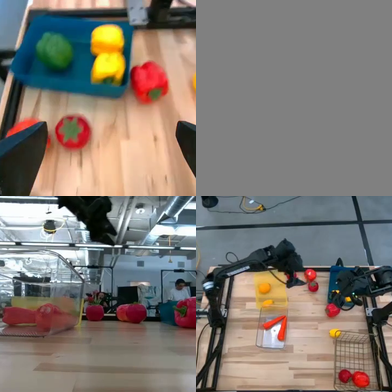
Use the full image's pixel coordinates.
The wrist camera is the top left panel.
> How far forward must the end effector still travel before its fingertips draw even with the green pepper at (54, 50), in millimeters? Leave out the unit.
303
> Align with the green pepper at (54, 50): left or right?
left
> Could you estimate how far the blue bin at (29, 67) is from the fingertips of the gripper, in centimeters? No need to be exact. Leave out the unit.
39
